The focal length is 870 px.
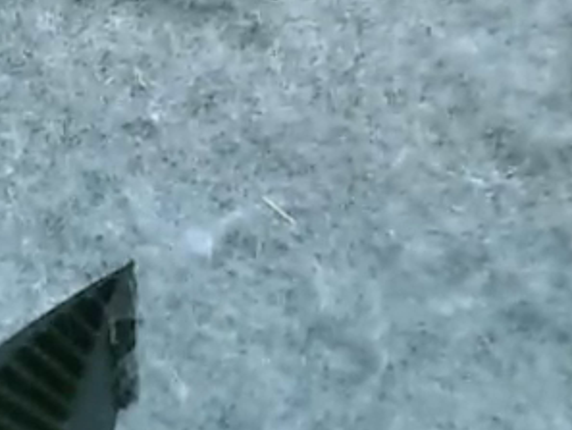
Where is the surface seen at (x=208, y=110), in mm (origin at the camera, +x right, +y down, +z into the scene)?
(-13, -17, 142)

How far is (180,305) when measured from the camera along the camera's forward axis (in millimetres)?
140

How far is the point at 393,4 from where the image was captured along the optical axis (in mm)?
141

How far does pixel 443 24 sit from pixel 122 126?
5.4 cm

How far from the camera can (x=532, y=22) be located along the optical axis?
13.9 cm

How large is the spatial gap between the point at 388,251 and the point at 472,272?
1.3 centimetres

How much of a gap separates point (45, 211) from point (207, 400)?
41 mm

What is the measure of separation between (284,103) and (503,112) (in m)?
0.034

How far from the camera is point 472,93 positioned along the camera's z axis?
0.138m

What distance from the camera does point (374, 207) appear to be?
138mm

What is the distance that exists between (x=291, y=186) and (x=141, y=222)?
1.00 inches

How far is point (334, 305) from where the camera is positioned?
0.137 metres

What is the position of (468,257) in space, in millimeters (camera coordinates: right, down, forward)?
(27, 6, 136)

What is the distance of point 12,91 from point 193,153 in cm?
3.4

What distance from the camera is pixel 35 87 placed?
0.145 meters

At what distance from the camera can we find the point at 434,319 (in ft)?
0.447

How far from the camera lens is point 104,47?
0.475 ft

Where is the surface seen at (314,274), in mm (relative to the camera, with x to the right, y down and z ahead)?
(4, 9, 138)
